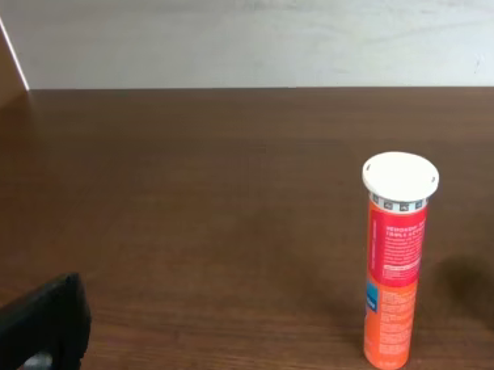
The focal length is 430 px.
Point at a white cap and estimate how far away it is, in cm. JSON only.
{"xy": [399, 173], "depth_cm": 18.9}
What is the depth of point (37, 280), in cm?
33.7
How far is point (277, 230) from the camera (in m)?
0.37
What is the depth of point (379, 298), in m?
0.21
